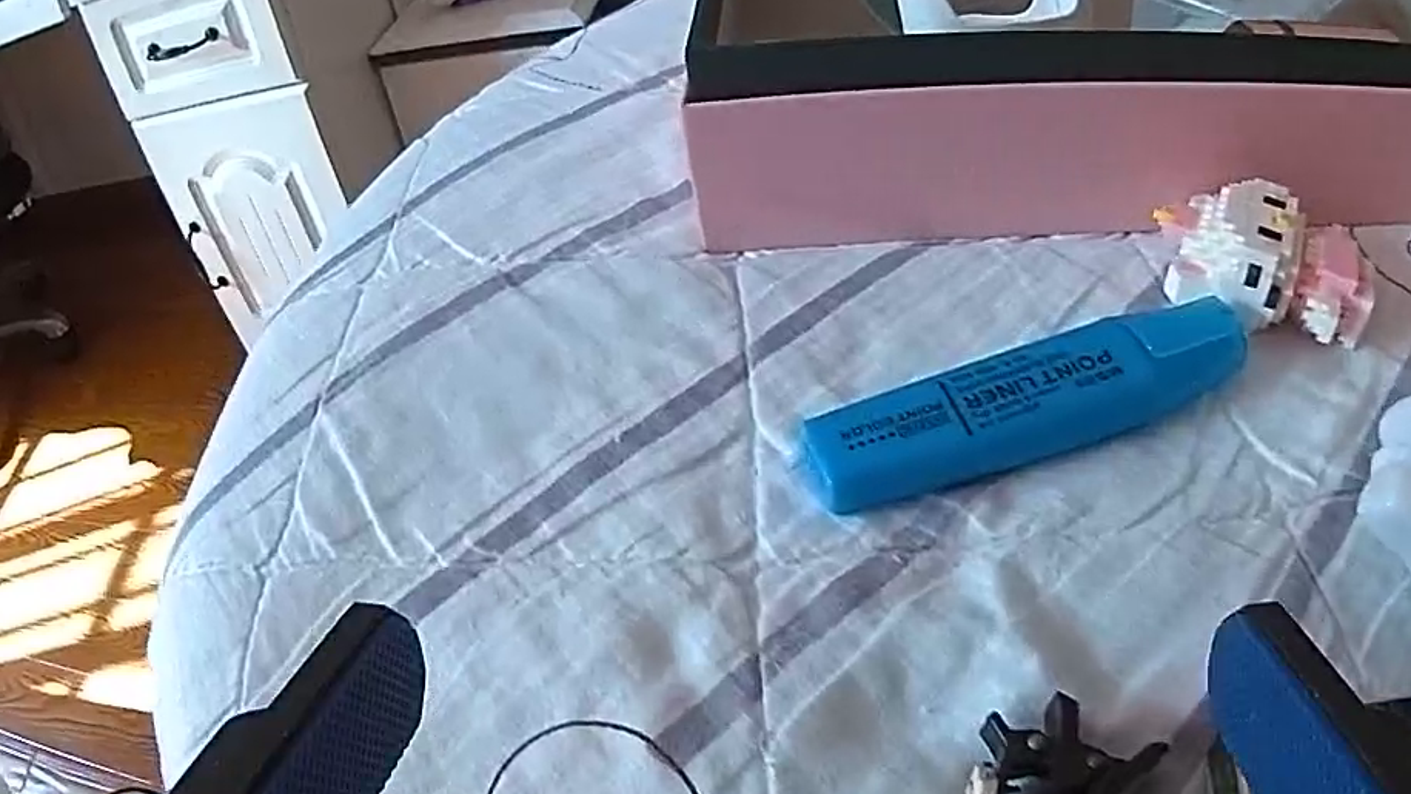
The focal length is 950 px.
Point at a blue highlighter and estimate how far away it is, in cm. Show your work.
Location: (1023, 410)
Opposite edges: (1007, 350), (1044, 460)
Apparent span = √((1044 − 1007)² + (460 − 350)²) = 116 px
Real span ≈ 2.5 cm
Distance = focal length × real span ÷ apparent span = 950 × 2.5 ÷ 116 = 20.5 cm
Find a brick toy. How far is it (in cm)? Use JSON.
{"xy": [1270, 256], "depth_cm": 20.2}
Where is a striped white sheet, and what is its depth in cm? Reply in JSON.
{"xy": [553, 403], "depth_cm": 21.3}
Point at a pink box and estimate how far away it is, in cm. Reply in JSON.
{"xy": [1139, 164], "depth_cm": 23.8}
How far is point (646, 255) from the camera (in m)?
0.25
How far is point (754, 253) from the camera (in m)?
0.25
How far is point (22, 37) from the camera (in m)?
0.86
